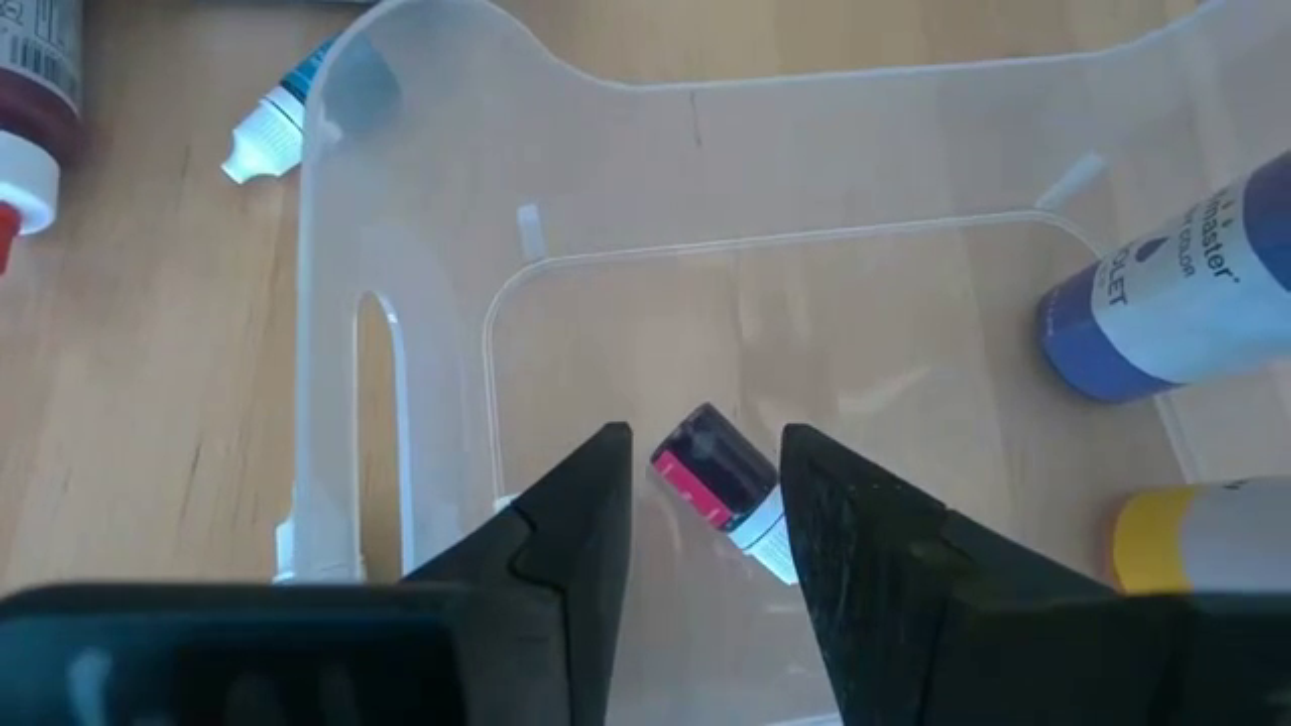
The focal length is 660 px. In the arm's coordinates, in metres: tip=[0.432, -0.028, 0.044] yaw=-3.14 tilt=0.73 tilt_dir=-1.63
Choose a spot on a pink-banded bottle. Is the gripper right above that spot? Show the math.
Pink-banded bottle: pixel (696, 448)
Spot straight below the gripper: (684, 508)
Error right in the picture ≈ 0.002 m
Error up in the picture ≈ 0.012 m
Picture right, in the arm's axes = (cos(yaw), sin(yaw)) = (cos(-3.14), sin(-3.14)) = (-1.000, -0.002)
Picture up, in the arm's axes = (-sin(yaw), cos(yaw)) = (0.002, -1.000)
Move = error right × picture right + error up × picture up = 0.002 × (-1.000, -0.002) + 0.012 × (0.002, -1.000) = (-0.002, -0.012) m
Goal = tip + move = (0.432, -0.028) + (-0.002, -0.012) = (0.430, -0.040) m
Length of the move = √((-0.002)² + (-0.012)²) = 0.012 m
Lined up (within 0.02 m)? 0.012 < 0.02, so yes
